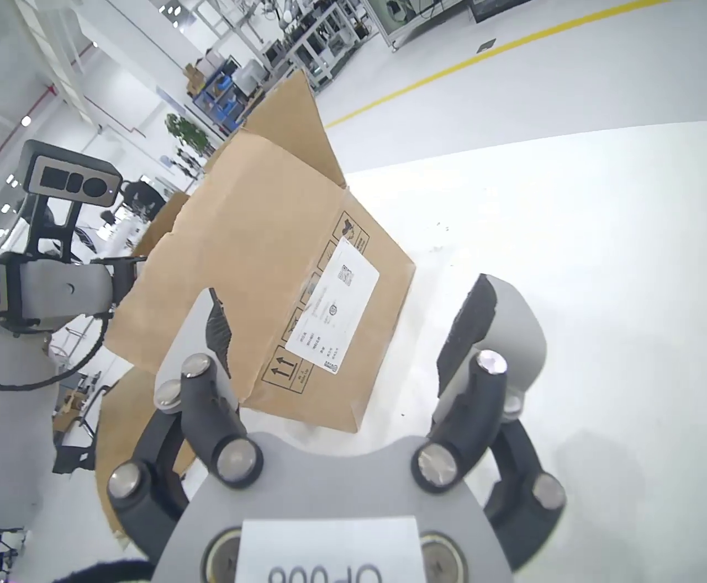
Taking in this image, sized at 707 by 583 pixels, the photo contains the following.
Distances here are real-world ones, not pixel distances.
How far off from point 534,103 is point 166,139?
8.196 metres

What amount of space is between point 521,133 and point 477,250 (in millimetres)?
1249

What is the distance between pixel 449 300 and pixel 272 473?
293 millimetres

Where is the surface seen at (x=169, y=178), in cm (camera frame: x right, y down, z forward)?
(-468.7, -278.9, 699.8)

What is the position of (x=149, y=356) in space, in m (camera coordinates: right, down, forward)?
(-0.149, 0.057, 0.199)

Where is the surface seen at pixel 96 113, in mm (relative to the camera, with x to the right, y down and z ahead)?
(-6171, -4245, 6161)

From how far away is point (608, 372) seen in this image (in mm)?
190

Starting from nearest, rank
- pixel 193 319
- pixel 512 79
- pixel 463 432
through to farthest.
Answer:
1. pixel 463 432
2. pixel 193 319
3. pixel 512 79

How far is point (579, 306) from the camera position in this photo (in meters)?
0.224

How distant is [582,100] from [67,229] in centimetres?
167.7

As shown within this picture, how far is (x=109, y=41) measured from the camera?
456.3 cm

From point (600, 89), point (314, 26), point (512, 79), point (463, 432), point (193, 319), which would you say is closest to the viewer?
point (463, 432)

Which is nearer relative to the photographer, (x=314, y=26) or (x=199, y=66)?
(x=314, y=26)

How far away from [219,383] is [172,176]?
8.781 meters

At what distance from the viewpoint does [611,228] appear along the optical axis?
23.3cm

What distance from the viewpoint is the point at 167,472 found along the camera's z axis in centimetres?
7.2

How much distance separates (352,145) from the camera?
7.694 feet

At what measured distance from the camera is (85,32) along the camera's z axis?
14.914ft

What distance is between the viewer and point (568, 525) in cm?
16.3

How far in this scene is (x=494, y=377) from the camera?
0.072 m

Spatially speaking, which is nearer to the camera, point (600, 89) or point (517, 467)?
point (517, 467)

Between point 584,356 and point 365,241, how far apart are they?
0.227 m

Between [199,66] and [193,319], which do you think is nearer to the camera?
[193,319]
